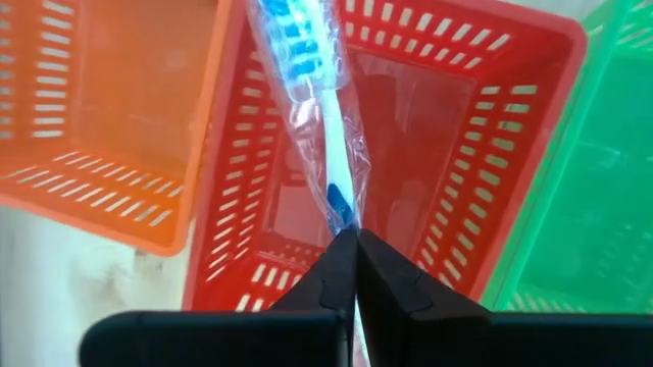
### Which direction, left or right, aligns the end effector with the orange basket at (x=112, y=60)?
left

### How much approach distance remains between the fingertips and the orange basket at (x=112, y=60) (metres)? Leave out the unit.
0.088

